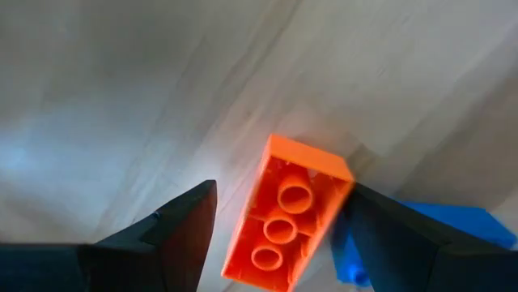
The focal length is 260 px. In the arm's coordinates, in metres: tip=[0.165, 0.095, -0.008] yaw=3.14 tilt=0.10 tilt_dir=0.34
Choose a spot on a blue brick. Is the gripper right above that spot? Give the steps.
Blue brick: at (465, 218)
Where the gripper would land: (285, 194)
Gap right in the image ≈ 0.076 m
Gap up in the image ≈ -0.010 m
Image right, in the arm's axes = (cos(yaw), sin(yaw)) = (cos(3.14), sin(3.14)) = (-1.000, 0.002)
Image up, in the arm's axes = (-sin(yaw), cos(yaw)) = (-0.002, -1.000)
Move = gap right × image right + gap up × image up = 0.076 × (-1.000, 0.002) + (-0.010) × (-0.002, -1.000) = (-0.076, 0.010) m
Goal = tip + move = (0.165, 0.095) + (-0.076, 0.010) = (0.089, 0.105) m
Distance to move = √((-0.076)² + 0.010²) = 0.077 m
Lined up (within 0.02 m)? 0.077 ≥ 0.02, so no
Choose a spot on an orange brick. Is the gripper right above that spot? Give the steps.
Orange brick: at (288, 215)
Where the gripper would land: (285, 194)
Gap right in the image ≈ 0.001 m
Gap up in the image ≈ -0.003 m
Image right, in the arm's axes = (cos(yaw), sin(yaw)) = (cos(3.14), sin(3.14)) = (-1.000, 0.002)
Image up, in the arm's axes = (-sin(yaw), cos(yaw)) = (-0.002, -1.000)
Move = gap right × image right + gap up × image up = 0.001 × (-1.000, 0.002) + (-0.003) × (-0.002, -1.000) = (-0.001, 0.003) m
Goal = tip + move = (0.165, 0.095) + (-0.001, 0.003) = (0.164, 0.098) m
Distance to move = √((-0.001)² + 0.003²) = 0.003 m
Lined up (within 0.02 m)? 0.003 < 0.02, so yes
